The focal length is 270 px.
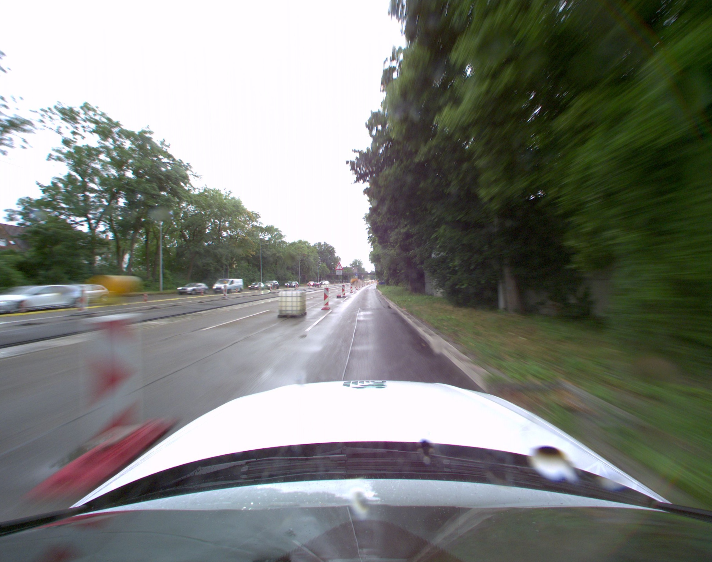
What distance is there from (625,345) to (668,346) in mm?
619

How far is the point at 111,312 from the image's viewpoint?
552 inches

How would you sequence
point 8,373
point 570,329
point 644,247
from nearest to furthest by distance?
point 644,247, point 8,373, point 570,329

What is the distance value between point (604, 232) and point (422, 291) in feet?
67.9

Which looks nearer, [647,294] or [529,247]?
[647,294]

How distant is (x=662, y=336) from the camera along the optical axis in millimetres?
3671

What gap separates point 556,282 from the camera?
917 centimetres

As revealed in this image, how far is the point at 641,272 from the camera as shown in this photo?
3.95 meters

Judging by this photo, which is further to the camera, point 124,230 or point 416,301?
point 124,230

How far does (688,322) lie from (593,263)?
212 centimetres

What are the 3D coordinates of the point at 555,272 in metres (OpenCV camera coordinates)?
(6.75, -0.24, 9.22)

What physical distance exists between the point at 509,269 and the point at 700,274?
6.25 m

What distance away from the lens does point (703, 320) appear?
11.2 ft

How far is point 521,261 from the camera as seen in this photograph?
372 inches

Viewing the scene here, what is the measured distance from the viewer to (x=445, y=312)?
1004cm

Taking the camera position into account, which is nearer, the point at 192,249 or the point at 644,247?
the point at 644,247

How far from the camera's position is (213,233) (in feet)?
144

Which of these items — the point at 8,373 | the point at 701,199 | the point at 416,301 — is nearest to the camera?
the point at 701,199

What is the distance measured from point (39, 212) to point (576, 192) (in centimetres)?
4088

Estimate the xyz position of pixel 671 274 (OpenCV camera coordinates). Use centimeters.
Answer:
(444, -7, 381)

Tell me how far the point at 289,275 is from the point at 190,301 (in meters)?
59.0

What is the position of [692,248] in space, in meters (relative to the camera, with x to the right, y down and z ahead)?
(4.28, -0.40, 3.44)

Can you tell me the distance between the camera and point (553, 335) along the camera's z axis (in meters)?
5.84
